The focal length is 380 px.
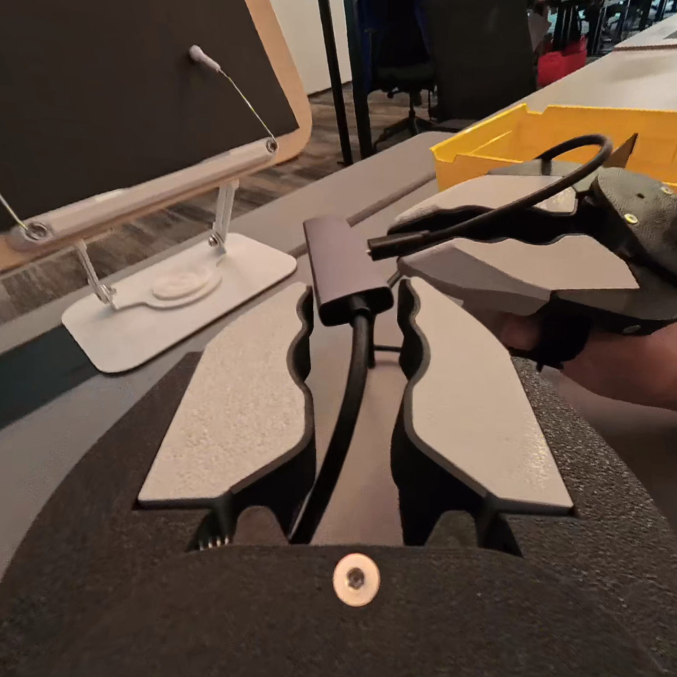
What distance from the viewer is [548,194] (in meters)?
0.146

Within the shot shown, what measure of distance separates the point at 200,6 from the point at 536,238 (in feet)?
1.110

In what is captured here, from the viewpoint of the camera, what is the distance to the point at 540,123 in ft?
1.543

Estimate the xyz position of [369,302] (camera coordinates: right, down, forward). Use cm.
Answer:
(1.0, -1.2, 12.0)

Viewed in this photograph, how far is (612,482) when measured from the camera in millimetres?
65

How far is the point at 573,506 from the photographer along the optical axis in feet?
0.204

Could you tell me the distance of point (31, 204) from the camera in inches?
10.20

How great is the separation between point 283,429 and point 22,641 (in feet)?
0.137

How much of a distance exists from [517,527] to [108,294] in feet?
1.477

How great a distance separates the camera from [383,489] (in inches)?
9.39

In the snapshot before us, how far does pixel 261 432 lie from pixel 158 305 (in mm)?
381

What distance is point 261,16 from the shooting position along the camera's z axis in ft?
1.103

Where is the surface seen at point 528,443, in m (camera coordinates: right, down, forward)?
(0.036, 0.019, 0.072)

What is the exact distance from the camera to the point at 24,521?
0.863ft

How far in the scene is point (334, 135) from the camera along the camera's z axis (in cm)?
352.1

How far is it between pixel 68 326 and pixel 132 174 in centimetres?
20.9

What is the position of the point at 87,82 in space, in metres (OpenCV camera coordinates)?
(-0.175, -0.182, 0.270)

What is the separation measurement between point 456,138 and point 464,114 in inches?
42.17
